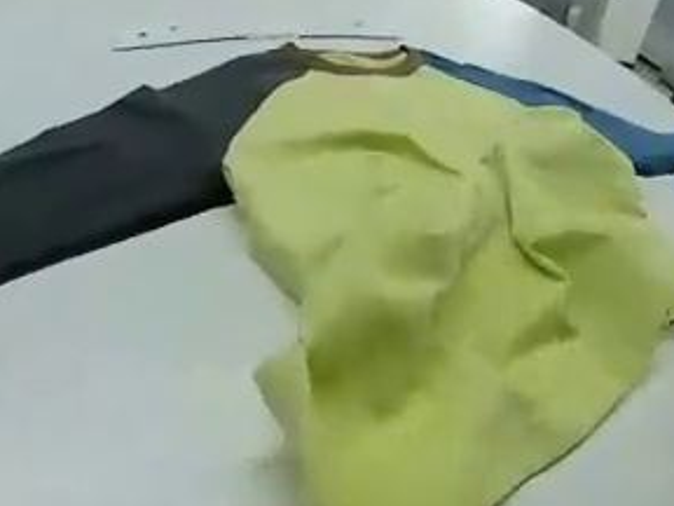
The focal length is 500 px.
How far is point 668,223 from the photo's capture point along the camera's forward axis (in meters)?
0.325

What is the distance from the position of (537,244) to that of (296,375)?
15.0 cm

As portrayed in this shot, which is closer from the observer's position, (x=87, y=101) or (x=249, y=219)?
(x=249, y=219)

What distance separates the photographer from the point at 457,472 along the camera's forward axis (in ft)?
0.479

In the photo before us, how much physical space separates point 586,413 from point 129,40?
45.9cm

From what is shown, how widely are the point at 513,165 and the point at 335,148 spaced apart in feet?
0.353

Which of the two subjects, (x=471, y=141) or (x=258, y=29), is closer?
(x=471, y=141)

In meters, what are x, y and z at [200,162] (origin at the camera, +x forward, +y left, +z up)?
(0.268, 0.076, 0.052)

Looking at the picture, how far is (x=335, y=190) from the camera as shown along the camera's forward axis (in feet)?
0.859

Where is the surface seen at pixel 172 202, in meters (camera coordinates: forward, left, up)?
(0.241, 0.083, 0.027)

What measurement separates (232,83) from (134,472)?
0.284 m

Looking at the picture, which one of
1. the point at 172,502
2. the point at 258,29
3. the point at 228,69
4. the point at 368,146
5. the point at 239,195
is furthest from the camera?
the point at 258,29

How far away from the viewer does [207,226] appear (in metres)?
0.235

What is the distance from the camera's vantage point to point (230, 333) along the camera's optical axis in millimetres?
191

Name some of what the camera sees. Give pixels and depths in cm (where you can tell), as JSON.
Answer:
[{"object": "thin pale strip", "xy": [249, 38], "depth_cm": 43.3}, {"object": "blue sleeve", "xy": [611, 125], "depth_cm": 43.8}, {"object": "long-sleeved shirt", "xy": [459, 277]}]

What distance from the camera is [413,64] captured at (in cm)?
42.7

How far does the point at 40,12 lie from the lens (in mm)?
483

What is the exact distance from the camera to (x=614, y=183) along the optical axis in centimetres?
26.9
